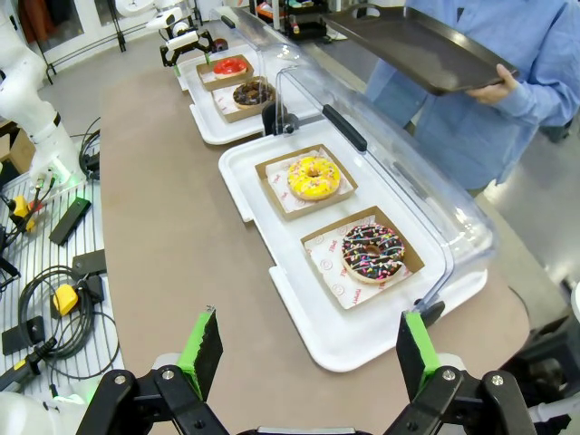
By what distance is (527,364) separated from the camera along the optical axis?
884 mm

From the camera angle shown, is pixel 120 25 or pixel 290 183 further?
pixel 120 25

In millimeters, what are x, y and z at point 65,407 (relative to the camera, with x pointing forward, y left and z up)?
(384, 366, -296)

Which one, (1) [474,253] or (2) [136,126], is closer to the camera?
(1) [474,253]

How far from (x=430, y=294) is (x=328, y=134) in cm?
42.3

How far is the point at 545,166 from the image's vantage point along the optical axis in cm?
188.5

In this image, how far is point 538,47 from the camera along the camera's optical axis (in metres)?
0.405

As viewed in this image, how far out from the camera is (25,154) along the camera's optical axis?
1.740 meters

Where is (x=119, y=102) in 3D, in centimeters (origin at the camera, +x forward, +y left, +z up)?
(82.0, 50.0, 35.8)

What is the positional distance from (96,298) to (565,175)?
2832 mm

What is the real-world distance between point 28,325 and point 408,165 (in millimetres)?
824

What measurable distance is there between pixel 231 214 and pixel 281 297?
0.583ft

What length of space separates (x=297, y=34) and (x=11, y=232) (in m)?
2.833

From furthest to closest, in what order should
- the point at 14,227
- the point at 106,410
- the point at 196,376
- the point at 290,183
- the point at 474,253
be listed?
the point at 14,227 > the point at 290,183 > the point at 474,253 > the point at 196,376 > the point at 106,410

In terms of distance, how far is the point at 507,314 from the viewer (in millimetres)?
430

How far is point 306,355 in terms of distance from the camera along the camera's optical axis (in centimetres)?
41.7

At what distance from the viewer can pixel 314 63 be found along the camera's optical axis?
0.536 m

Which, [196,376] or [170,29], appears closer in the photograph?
[196,376]

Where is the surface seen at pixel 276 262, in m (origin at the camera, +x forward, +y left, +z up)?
(0.477, 0.020, -0.054)

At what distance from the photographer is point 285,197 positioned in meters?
0.570

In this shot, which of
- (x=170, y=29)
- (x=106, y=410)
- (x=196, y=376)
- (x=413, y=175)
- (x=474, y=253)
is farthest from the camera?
(x=170, y=29)

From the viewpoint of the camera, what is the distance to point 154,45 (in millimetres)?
2911

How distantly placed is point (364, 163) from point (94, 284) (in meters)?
0.629
